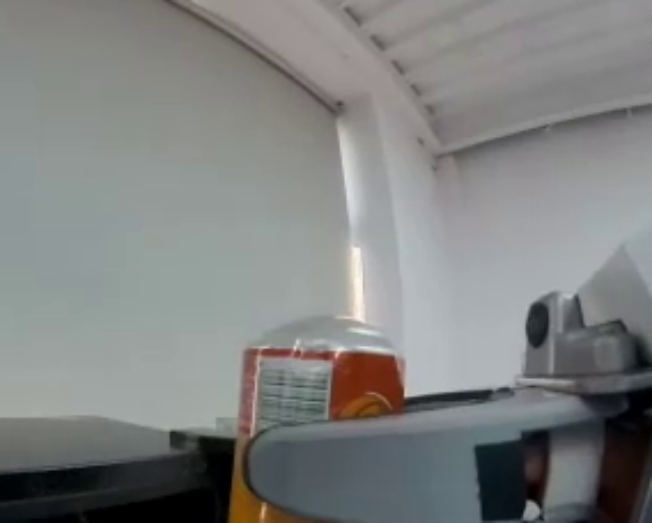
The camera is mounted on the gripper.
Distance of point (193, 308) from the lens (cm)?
92.1 centimetres
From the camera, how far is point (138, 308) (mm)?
773 millimetres
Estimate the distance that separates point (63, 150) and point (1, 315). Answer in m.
0.451 metres
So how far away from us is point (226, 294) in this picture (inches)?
40.8 inches
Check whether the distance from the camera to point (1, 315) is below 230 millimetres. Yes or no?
No
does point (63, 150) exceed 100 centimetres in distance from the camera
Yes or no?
No
